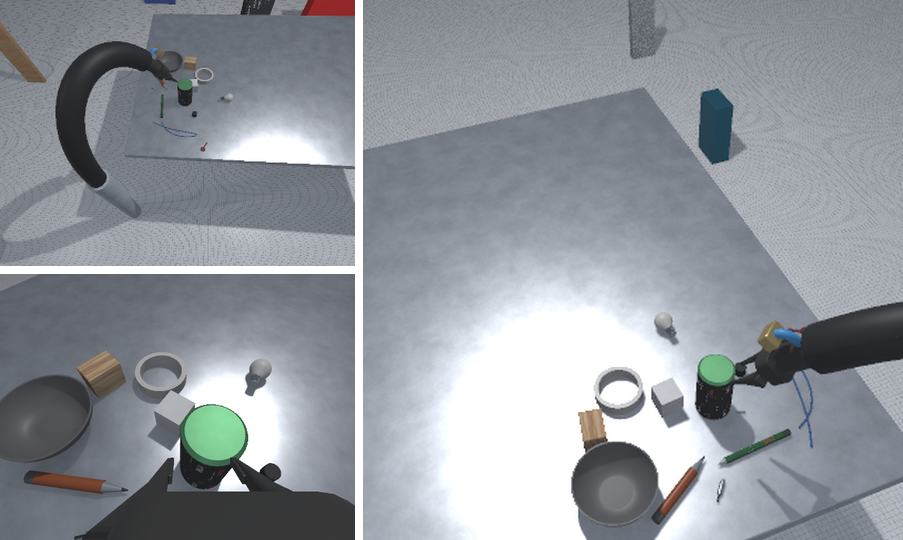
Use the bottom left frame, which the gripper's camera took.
Query: Measure the straight-line distance from the bulb at [259, 371] to the marker at [71, 482]. Measure in millimetres.
Result: 340 millimeters
Query: What depth would a depth sensor at the camera report for the block at [102, 374]? Measure in millimetres.
Result: About 327 millimeters.
Query: Give me the depth of the bulb at [259, 371]. Measure in millimetres.
Result: Close to 354 millimeters.
Query: Which of the bowl at [44, 418] or the point at [51, 291] is the shorter distance from the camera?
Result: It's the bowl at [44, 418].
Query: How much distance lies between the bowl at [44, 418] and the cube at [172, 412], point to point? Measure in millimetres.
Result: roughly 221 millimeters
Query: depth from camera for the can at [210, 444]
Measure in millimetres.
Result: The depth is 187 millimeters.
